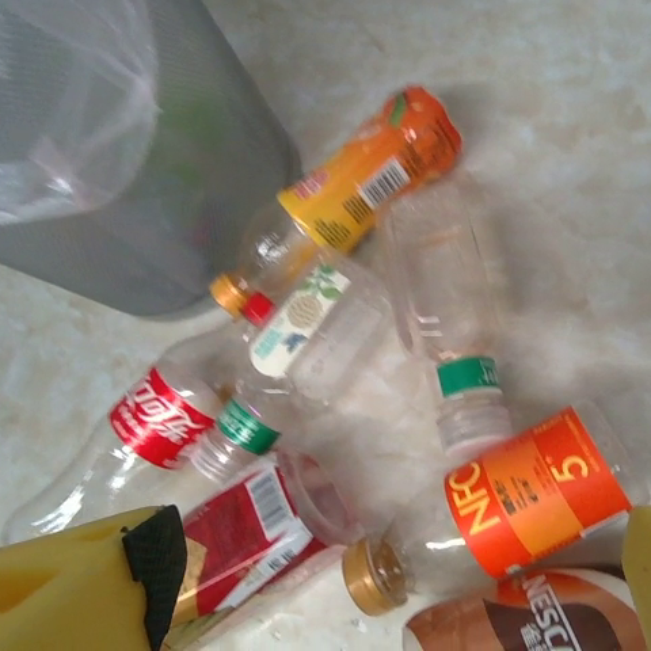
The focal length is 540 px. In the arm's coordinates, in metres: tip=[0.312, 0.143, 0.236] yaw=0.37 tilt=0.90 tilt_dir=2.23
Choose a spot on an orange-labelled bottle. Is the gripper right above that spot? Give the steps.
Orange-labelled bottle: pixel (544, 495)
Where the gripper would land: (527, 544)
Gap right in the picture ~ 0.010 m
Gap up in the picture ~ 0.021 m
Picture right, in the arm's axes = (cos(yaw), sin(yaw)) = (cos(0.37), sin(0.37)) = (0.932, 0.362)
Picture up, in the arm's axes = (-sin(yaw), cos(yaw)) = (-0.362, 0.932)
Move = gap right * picture right + gap up * picture up = 0.010 * (0.932, 0.362) + 0.021 * (-0.362, 0.932) = (0.002, 0.023) m
Goal = tip + move = (0.312, 0.143) + (0.002, 0.023) = (0.314, 0.166) m
Length of the move = sqrt(0.002**2 + 0.023**2) = 0.023 m
Lined up (within 0.02 m)? 0.023 >= 0.02, so no
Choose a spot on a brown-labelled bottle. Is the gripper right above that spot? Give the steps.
Brown-labelled bottle: pixel (537, 617)
Where the gripper would land: (527, 544)
Gap right in the picture ~ 0.002 m
Gap up in the picture ~ -0.030 m
Picture right, in the arm's axes = (cos(yaw), sin(yaw)) = (cos(0.37), sin(0.37)) = (0.932, 0.362)
Picture up, in the arm's axes = (-sin(yaw), cos(yaw)) = (-0.362, 0.932)
Move = gap right * picture right + gap up * picture up = 0.002 * (0.932, 0.362) + (-0.030) * (-0.362, 0.932) = (0.013, -0.027) m
Goal = tip + move = (0.312, 0.143) + (0.013, -0.027) = (0.325, 0.116) m
Length of the move = sqrt(0.013**2 + (-0.027)**2) = 0.030 m
Lined up (within 0.02 m)? 0.030 >= 0.02, so no
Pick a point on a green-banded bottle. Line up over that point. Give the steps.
Green-banded bottle: pixel (434, 285)
Where the gripper would land: (527, 544)
Gap right in the picture ~ -0.052 m
Gap up in the picture ~ 0.165 m
Picture right, in the arm's axes = (cos(yaw), sin(yaw)) = (cos(0.37), sin(0.37)) = (0.932, 0.362)
Picture up, in the arm's axes = (-sin(yaw), cos(yaw)) = (-0.362, 0.932)
Move = gap right * picture right + gap up * picture up = -0.052 * (0.932, 0.362) + 0.165 * (-0.362, 0.932) = (-0.108, 0.135) m
Goal = tip + move = (0.312, 0.143) + (-0.108, 0.135) = (0.204, 0.278) m
Length of the move = sqrt((-0.108)**2 + 0.135**2) = 0.173 m
Lined up already (within 0.02 m)? 0.173 >= 0.02, so no
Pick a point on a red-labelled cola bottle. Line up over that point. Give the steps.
Red-labelled cola bottle: pixel (156, 414)
Where the gripper would land: (527, 544)
Gap right in the picture ~ -0.222 m
Gap up in the picture ~ 0.078 m
Picture right, in the arm's axes = (cos(yaw), sin(yaw)) = (cos(0.37), sin(0.37)) = (0.932, 0.362)
Picture up, in the arm's axes = (-sin(yaw), cos(yaw)) = (-0.362, 0.932)
Move = gap right * picture right + gap up * picture up = -0.222 * (0.932, 0.362) + 0.078 * (-0.362, 0.932) = (-0.235, -0.008) m
Goal = tip + move = (0.312, 0.143) + (-0.235, -0.008) = (0.077, 0.135) m
Length of the move = sqrt((-0.235)**2 + (-0.008)**2) = 0.235 m
Lined up already (within 0.02 m)? 0.235 >= 0.02, so no
